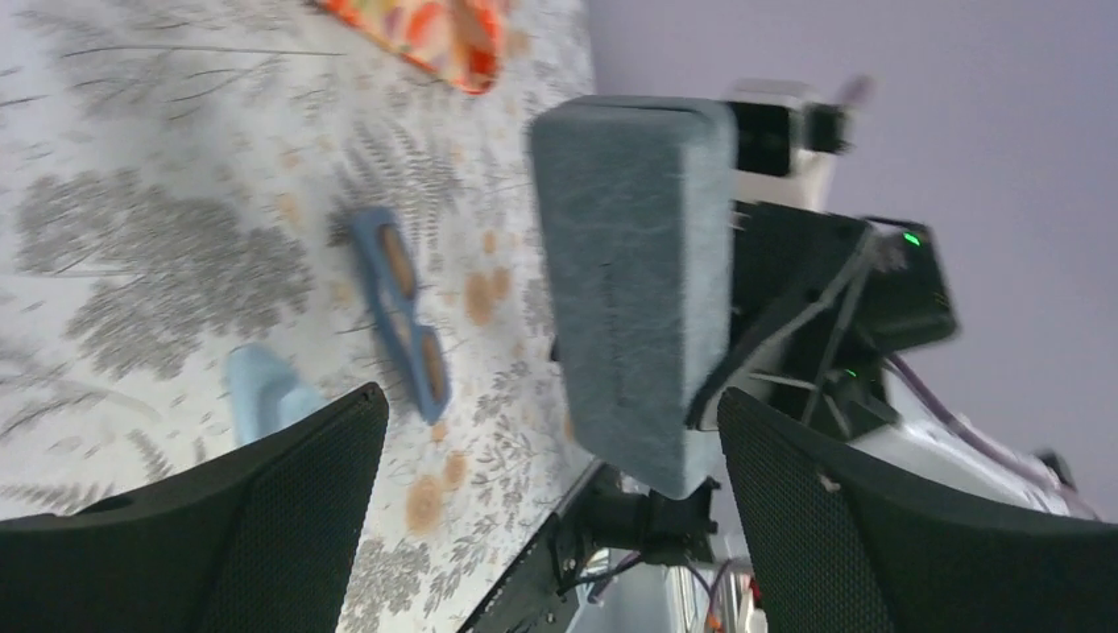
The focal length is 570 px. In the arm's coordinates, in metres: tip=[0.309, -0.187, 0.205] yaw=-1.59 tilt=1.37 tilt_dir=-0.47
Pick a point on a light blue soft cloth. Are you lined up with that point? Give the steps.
Light blue soft cloth: pixel (273, 398)
Where the gripper would land if lowered straight down: (119, 407)
Error right in the picture ≈ 0.065 m
Error up in the picture ≈ 0.008 m
Picture right, in the arm's axes = (cos(yaw), sin(yaw)) = (cos(-1.59), sin(-1.59)) = (-0.019, -1.000)
Picture up, in the arm's axes = (-sin(yaw), cos(yaw)) = (1.000, -0.019)
Move = error right * picture right + error up * picture up = 0.065 * (-0.019, -1.000) + 0.008 * (1.000, -0.019) = (0.007, -0.065) m
Goal = tip + move = (0.309, -0.187) + (0.007, -0.065) = (0.316, -0.252) m
Length of the move = sqrt(0.007^2 + (-0.065)^2) = 0.065 m
Lined up (within 0.02 m)? 0.065 >= 0.02, so no
